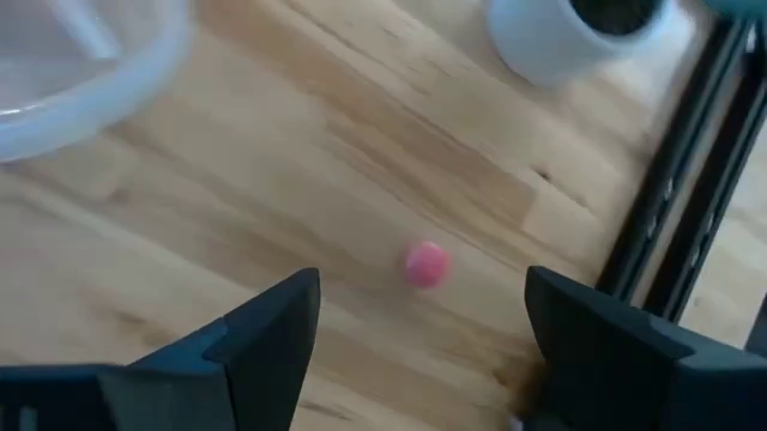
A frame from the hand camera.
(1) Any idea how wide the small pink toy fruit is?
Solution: approximately 0.035 meters
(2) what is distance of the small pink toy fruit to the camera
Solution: approximately 0.285 meters
